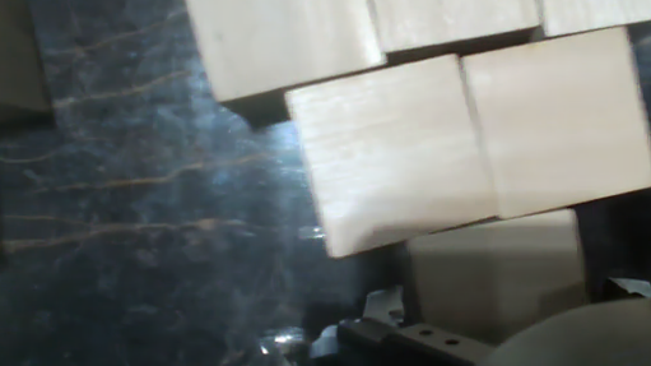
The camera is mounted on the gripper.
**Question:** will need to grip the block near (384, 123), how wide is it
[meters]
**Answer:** Around 0.058 m across.

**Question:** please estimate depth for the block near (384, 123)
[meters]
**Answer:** The camera is 0.196 m from the block near (384, 123).

